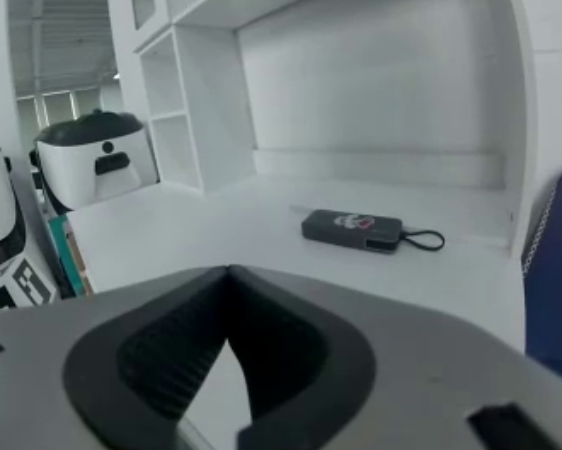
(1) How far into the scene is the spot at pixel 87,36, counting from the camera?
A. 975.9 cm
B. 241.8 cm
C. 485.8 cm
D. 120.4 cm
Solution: B. 241.8 cm
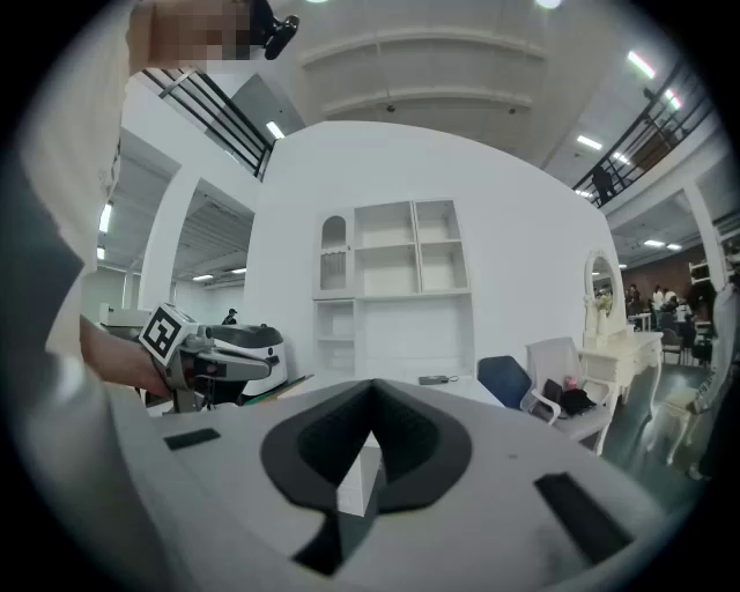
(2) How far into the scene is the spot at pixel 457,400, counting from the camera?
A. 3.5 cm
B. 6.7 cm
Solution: B. 6.7 cm
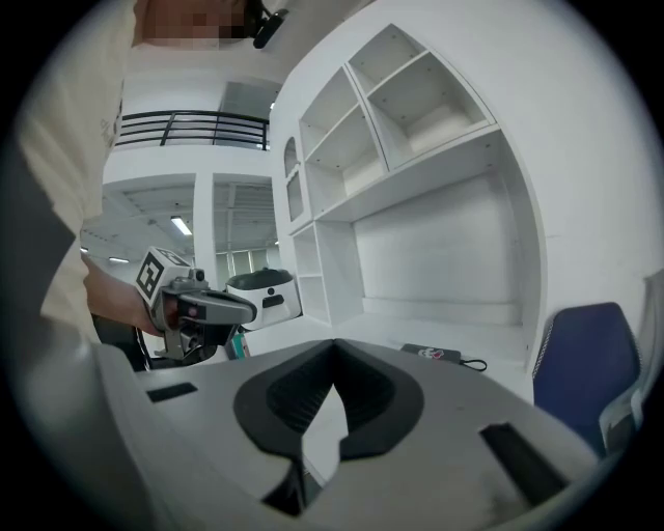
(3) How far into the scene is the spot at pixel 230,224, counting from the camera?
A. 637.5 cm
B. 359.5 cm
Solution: B. 359.5 cm
